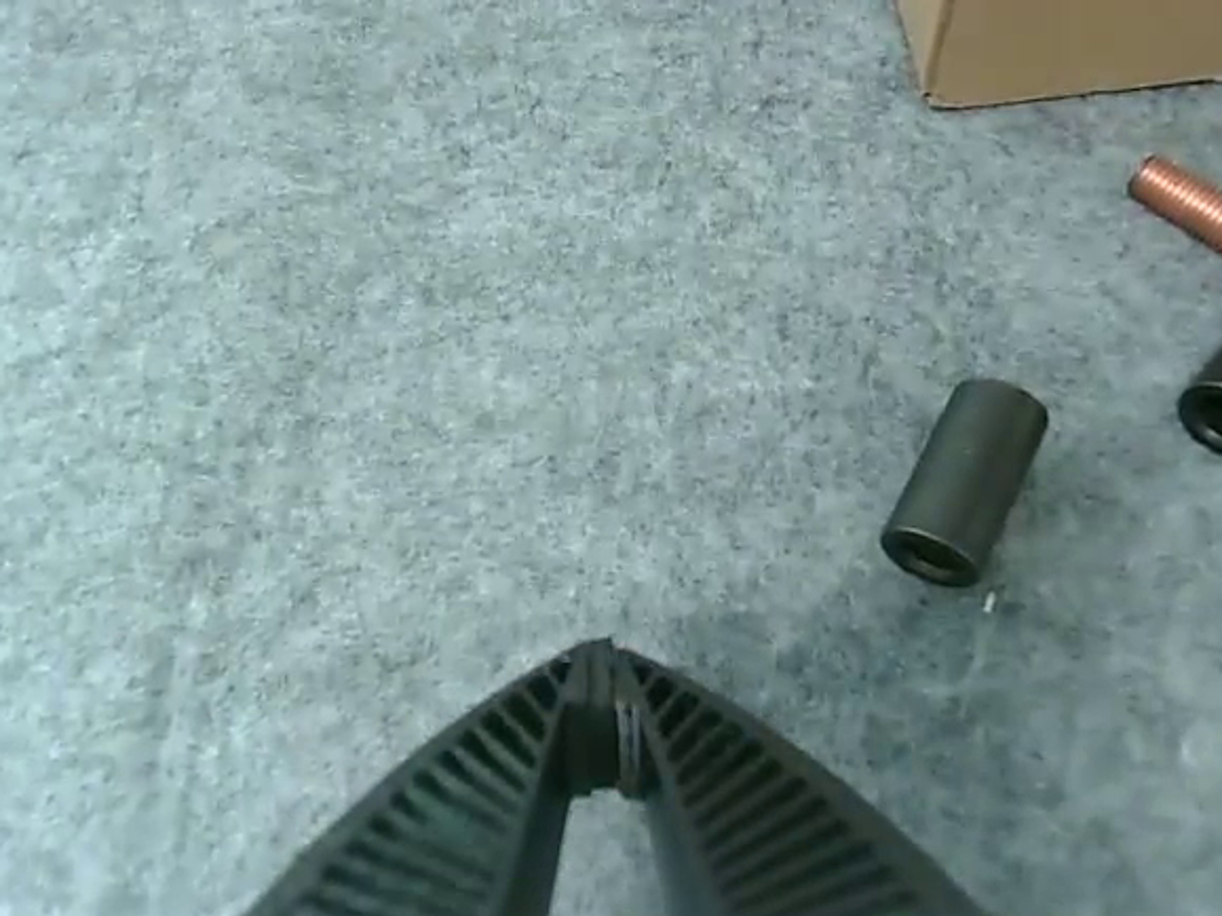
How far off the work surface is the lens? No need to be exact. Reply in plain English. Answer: It's 16 cm up.
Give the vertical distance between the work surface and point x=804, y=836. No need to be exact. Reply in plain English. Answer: It's 7 cm up.
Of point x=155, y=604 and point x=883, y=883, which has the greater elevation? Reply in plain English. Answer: It's point x=883, y=883.
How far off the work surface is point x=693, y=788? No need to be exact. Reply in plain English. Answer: Its height is 6 cm.
